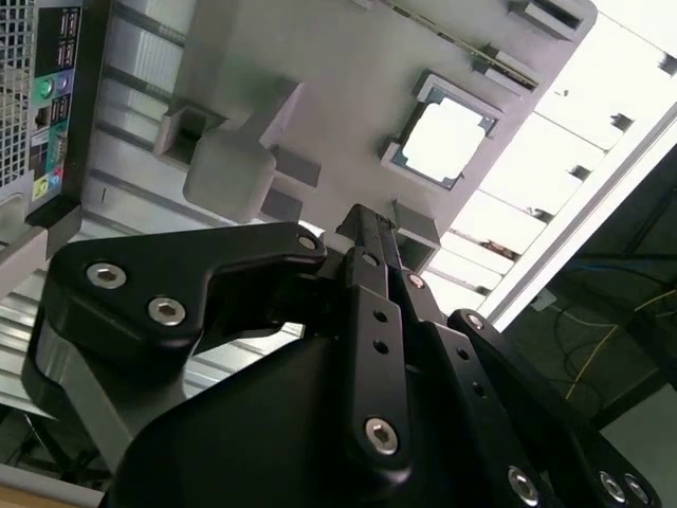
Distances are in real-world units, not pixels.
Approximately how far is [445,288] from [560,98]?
0.546 ft

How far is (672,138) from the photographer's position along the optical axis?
0.282 metres

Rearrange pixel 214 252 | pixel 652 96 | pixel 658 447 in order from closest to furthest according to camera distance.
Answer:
pixel 214 252, pixel 652 96, pixel 658 447

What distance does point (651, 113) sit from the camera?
27.7 centimetres

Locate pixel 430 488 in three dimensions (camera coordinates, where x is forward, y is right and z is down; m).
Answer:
(0.065, 0.015, 0.037)

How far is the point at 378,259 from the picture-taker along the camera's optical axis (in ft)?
0.408

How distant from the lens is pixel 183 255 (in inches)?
3.34

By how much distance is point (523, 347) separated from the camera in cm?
151.2

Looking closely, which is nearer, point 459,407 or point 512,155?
point 459,407

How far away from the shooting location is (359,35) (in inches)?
10.01

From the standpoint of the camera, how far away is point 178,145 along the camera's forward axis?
0.272m

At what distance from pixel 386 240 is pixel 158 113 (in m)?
0.223

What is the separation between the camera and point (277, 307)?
10.8 centimetres

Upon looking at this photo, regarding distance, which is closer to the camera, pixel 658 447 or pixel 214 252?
pixel 214 252

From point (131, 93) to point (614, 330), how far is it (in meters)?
1.645

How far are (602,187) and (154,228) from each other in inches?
13.68

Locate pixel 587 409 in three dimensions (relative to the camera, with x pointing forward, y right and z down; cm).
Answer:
(167.0, 101.1, 63.4)

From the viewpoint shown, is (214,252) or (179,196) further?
(179,196)

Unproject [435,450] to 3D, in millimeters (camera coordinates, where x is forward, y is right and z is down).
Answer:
(73, 17, 35)

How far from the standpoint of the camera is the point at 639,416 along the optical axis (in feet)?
5.256

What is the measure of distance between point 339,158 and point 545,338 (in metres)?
1.446

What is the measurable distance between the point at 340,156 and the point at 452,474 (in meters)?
0.248

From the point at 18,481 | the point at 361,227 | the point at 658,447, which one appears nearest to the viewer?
the point at 361,227
